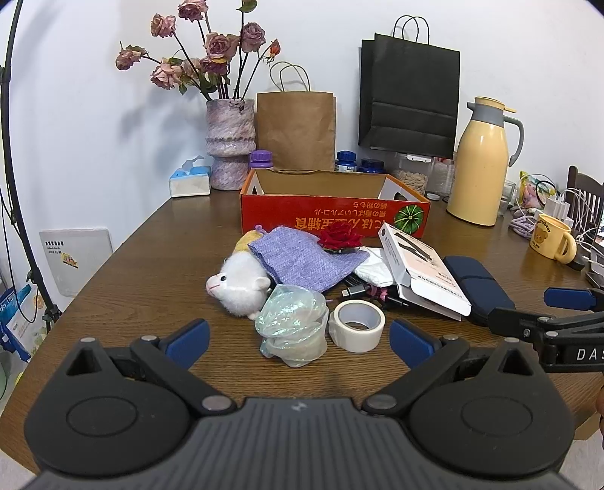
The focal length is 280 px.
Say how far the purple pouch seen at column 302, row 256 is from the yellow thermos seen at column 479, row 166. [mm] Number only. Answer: 503
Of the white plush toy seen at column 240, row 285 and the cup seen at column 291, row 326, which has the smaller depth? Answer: cup
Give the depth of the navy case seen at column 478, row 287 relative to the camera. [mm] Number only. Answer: 298
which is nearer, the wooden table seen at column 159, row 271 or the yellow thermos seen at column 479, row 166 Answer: wooden table
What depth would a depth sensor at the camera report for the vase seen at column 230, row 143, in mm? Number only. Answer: 629
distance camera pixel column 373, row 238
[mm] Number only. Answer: 471
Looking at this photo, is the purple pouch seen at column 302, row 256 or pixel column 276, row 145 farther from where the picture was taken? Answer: pixel column 276, row 145
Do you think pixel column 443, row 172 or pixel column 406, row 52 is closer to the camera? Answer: pixel column 406, row 52
